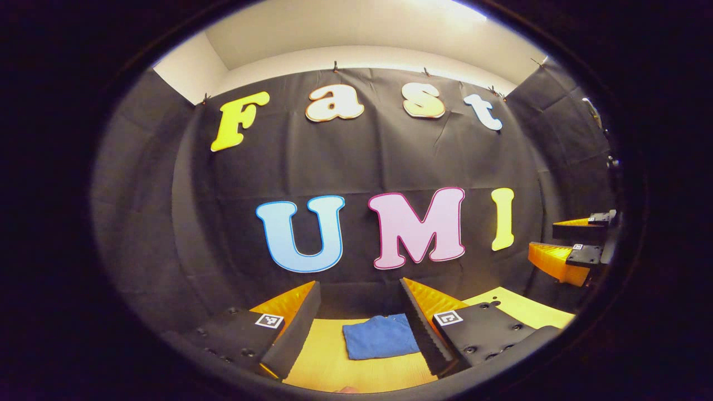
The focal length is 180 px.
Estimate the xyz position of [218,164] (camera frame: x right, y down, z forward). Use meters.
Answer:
(-0.668, -0.226, 0.648)

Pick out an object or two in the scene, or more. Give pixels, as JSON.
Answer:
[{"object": "table", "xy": [323, 362]}, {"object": "blue garment", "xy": [380, 342]}]

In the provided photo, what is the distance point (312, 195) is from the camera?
2.113 feet

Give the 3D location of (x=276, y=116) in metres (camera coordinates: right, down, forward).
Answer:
(-0.371, -0.466, 0.667)

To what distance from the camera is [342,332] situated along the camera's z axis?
1.791 ft

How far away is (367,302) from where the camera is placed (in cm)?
63.2

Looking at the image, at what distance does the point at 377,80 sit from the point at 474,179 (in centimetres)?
70.7

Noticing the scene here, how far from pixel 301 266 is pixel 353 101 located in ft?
2.68

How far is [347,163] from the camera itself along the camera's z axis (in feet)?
2.12

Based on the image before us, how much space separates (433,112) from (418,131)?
164 millimetres

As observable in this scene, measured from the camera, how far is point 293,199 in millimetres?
645

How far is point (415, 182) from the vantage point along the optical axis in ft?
2.07

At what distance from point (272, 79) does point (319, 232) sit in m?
1.00

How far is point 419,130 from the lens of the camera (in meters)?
0.65

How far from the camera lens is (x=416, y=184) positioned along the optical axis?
63.0 cm
